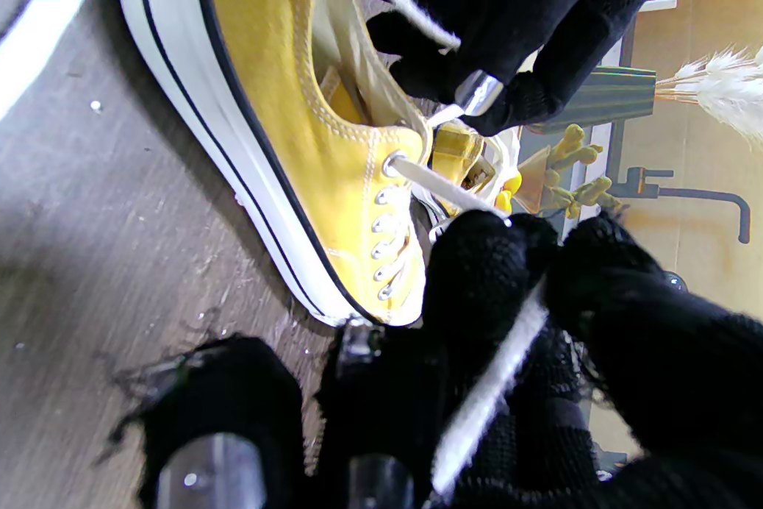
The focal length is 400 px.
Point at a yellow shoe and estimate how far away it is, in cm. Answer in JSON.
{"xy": [241, 56], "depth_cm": 12.8}
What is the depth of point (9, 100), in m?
0.092
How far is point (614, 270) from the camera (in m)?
0.080
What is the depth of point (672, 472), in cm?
5.0
